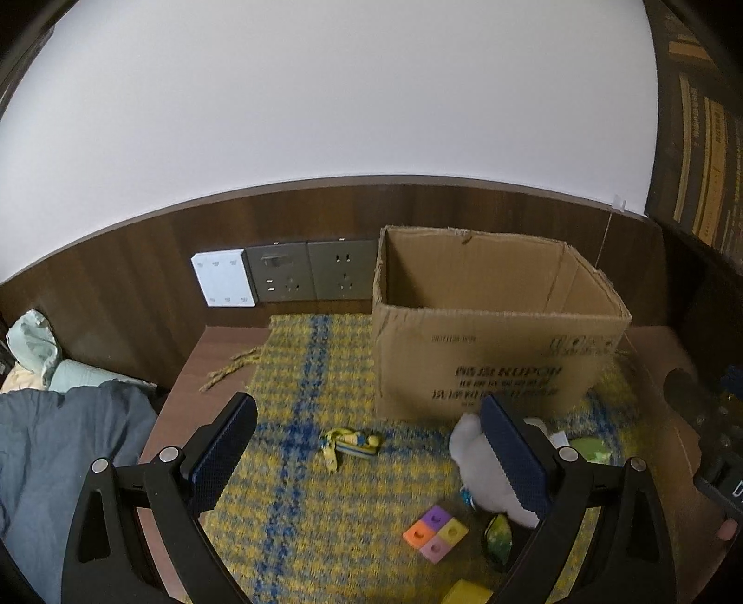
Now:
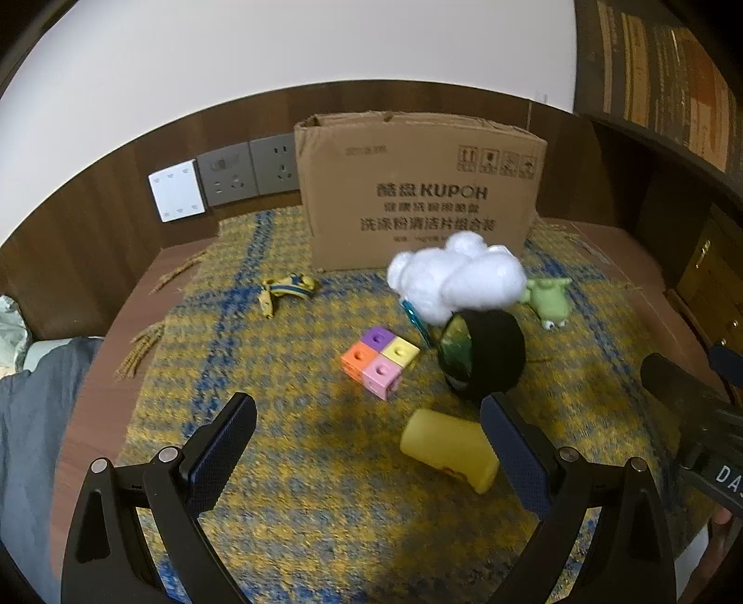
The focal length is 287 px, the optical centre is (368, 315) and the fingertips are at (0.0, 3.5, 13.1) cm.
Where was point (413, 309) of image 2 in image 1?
[468, 493]
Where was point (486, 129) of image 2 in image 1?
[578, 315]
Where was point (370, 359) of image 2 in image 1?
[427, 539]
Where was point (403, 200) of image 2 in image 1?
[480, 379]
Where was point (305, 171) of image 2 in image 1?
[383, 349]
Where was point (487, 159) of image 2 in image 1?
[572, 344]
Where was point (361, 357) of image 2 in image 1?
[419, 534]
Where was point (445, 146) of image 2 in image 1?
[535, 337]
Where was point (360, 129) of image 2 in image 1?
[451, 319]
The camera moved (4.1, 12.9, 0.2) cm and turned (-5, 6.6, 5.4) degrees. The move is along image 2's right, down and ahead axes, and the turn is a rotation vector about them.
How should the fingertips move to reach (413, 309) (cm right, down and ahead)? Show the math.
Same point in image 1: (468, 493)
Lens distortion: too large to triangulate
Depth: about 20.5 cm
Right of the camera = (x - centre x) * depth / focal length = (413 - 368) * 20.5 / 287 = 3.2 cm
Down from the camera = (y - centre y) * depth / focal length = (309 - 315) * 20.5 / 287 = -0.4 cm
Offset = (right, down, depth) - fingertips = (3.2, -0.4, 20.5) - (0.0, 3.5, 13.1) = (3.2, -3.9, 7.4) cm
Would closing now pinch that exact spot? no
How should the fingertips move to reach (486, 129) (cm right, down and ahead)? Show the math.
Same point in image 1: (578, 315)
Lens distortion: too large to triangulate
Depth: about 19.2 cm
Right of the camera: about 10.1 cm
Down from the camera: about -15.9 cm
Offset = (right, down, depth) - fingertips = (10.1, -15.9, 19.2) - (0.0, 3.5, 13.1) = (10.1, -19.4, 6.1) cm
Would closing now pinch that exact spot? no
